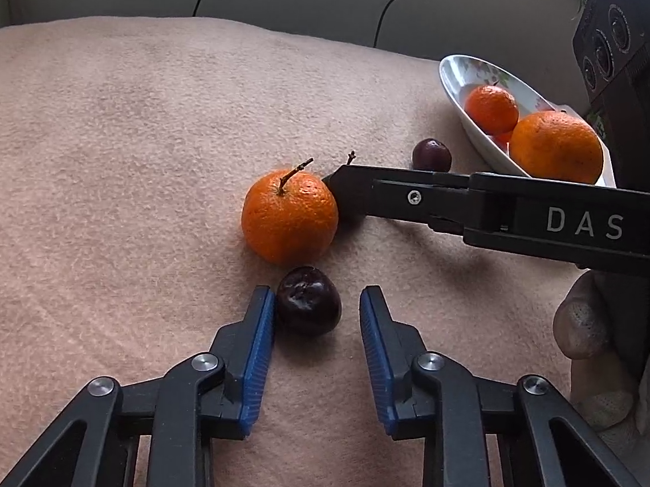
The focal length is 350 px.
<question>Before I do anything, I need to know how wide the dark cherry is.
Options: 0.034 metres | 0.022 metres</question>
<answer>0.022 metres</answer>
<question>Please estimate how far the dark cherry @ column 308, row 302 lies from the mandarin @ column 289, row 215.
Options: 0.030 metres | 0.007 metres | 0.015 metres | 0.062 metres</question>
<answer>0.030 metres</answer>
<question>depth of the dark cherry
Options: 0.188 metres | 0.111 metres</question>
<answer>0.111 metres</answer>
